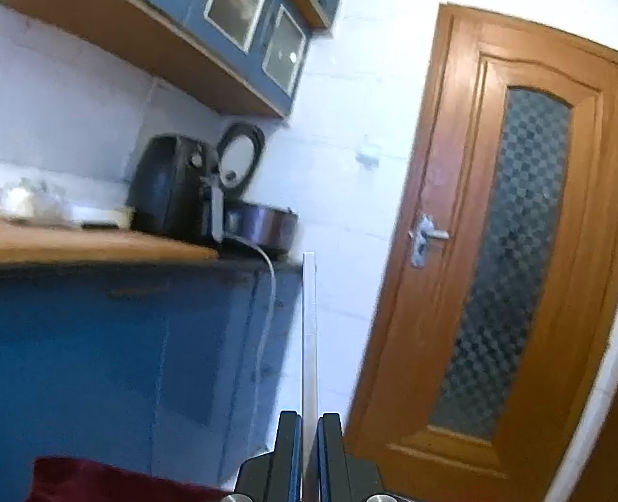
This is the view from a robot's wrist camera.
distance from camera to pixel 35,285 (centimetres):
46.4
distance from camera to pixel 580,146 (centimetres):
120.9
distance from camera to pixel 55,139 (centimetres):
92.5
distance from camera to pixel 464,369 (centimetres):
131.0
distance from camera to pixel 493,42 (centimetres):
131.1
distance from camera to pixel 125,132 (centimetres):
116.2
